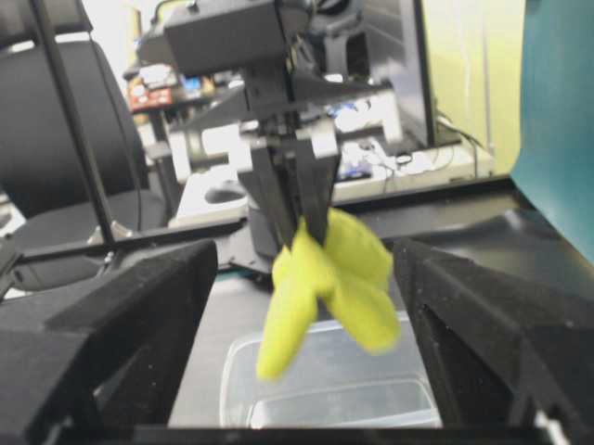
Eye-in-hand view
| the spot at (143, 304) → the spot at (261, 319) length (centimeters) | 56.0 |
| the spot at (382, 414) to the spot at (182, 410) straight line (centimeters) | 17.7 |
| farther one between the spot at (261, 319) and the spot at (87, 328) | spot at (261, 319) |
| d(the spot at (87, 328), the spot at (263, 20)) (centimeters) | 24.9 |
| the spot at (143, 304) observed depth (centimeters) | 10.4 |
